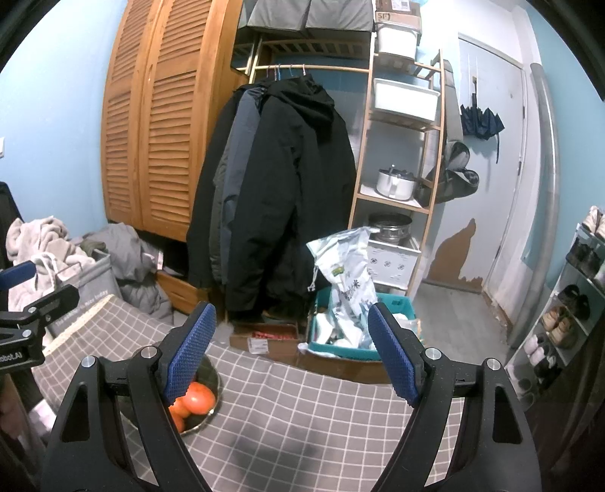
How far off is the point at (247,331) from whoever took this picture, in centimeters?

Around 92.1 centimeters.

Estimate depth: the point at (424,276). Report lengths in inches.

I'd estimate 63.1 inches.

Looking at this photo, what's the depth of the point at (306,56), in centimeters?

Approximately 86.1 centimeters.

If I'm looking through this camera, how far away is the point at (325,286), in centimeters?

80.0 centimeters from the camera.

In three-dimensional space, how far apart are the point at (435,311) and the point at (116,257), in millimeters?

1787 millimeters or so.

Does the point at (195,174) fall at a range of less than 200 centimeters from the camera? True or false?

true

